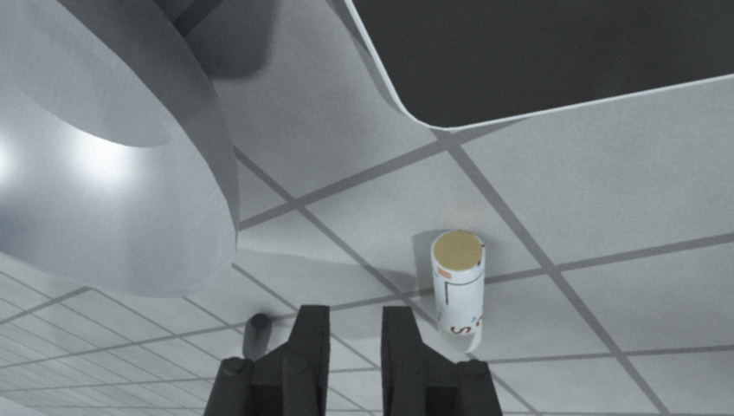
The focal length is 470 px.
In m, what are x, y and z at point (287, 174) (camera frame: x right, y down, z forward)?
(-0.022, -0.009, 0.131)

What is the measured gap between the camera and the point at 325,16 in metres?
0.091

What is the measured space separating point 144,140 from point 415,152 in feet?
0.243

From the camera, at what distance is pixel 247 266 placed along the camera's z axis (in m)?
0.180

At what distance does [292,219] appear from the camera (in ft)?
0.484

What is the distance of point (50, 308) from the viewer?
0.288 metres

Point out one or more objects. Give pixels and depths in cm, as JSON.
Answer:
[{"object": "battery", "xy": [459, 289], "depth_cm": 12.7}, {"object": "plug", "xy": [256, 336], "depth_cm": 20.4}]

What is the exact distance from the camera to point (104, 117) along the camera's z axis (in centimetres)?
12.5

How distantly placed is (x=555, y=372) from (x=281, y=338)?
124 mm

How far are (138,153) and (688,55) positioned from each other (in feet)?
0.420

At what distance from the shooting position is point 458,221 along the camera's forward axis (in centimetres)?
12.8

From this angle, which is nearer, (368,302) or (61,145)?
(61,145)

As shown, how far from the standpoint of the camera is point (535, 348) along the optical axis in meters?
0.173

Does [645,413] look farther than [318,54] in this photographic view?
Yes

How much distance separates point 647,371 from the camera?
16.5 cm

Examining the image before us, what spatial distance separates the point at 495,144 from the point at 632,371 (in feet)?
0.382

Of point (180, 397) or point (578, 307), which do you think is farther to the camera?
point (180, 397)

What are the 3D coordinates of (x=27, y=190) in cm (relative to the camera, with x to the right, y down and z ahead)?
(-9.6, -0.5, 13.3)
